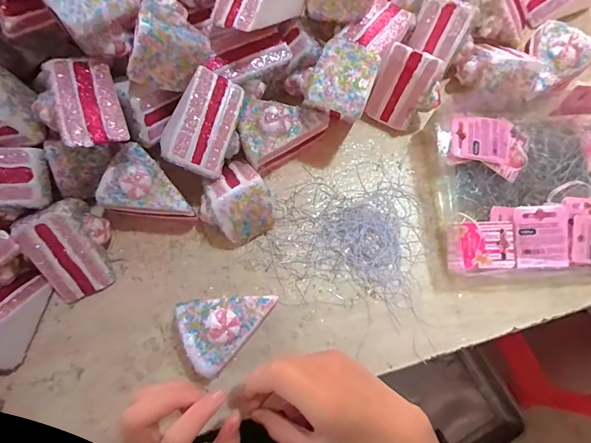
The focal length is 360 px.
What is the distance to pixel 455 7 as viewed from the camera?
367 mm

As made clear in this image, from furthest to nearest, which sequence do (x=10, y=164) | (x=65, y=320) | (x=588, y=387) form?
(x=588, y=387)
(x=65, y=320)
(x=10, y=164)

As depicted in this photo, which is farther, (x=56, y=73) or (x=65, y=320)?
(x=65, y=320)

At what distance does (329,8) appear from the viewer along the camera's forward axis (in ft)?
1.089

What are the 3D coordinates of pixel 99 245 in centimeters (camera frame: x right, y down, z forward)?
(-18.6, 2.3, 33.5)

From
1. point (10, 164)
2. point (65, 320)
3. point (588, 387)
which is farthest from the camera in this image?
point (588, 387)

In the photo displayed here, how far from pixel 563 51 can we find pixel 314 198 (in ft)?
0.928

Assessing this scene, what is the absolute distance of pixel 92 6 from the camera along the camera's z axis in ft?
0.925

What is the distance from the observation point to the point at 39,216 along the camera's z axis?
0.986ft

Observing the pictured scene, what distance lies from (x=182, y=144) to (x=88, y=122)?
2.98 inches

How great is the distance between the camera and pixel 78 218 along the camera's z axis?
31.2cm

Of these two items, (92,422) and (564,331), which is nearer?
(92,422)

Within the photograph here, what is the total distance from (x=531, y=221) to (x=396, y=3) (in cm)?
25.7

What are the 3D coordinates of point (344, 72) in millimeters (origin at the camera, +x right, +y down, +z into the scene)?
(42, -130, 316)

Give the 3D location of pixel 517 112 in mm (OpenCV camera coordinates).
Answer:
(238, -118, 397)

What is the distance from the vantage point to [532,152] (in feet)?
1.236

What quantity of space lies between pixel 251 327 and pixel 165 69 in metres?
0.231

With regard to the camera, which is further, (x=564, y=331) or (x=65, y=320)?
(x=564, y=331)

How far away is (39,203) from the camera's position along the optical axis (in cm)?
30.2

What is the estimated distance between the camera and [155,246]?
1.186ft

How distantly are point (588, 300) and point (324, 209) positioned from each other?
0.274 m

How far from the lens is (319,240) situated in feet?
1.198

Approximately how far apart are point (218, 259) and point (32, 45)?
0.272m
